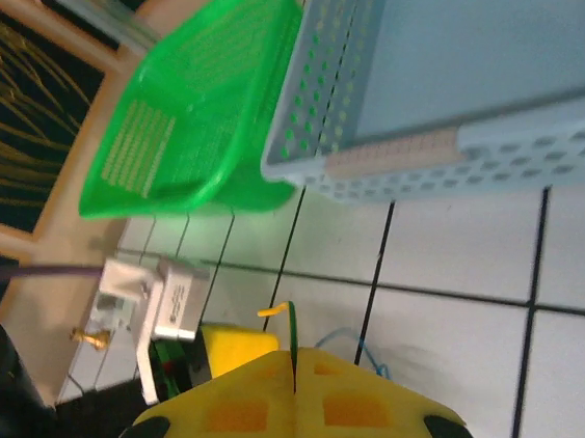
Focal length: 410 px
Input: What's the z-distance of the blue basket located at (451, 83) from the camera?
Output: 30.3 centimetres.
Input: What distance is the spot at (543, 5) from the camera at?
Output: 27.3 centimetres.
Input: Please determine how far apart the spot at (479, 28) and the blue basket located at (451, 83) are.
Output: 4.6 centimetres.
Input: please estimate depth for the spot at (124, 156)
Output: 59.2 centimetres.
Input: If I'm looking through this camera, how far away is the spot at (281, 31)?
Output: 33.3 centimetres.
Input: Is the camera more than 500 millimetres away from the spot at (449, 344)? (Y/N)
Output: N.
